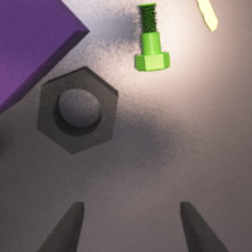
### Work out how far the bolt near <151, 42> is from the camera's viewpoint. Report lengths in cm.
Roughly 18.2 cm.

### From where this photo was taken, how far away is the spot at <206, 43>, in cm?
Looks like 19.5 cm.

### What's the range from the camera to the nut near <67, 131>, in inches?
The depth is 7.5 in.

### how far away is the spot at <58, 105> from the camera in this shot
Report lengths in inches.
7.9 in from the camera.

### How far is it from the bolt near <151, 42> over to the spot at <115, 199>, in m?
About 0.094 m, straight-line.

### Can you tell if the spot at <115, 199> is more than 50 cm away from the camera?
no

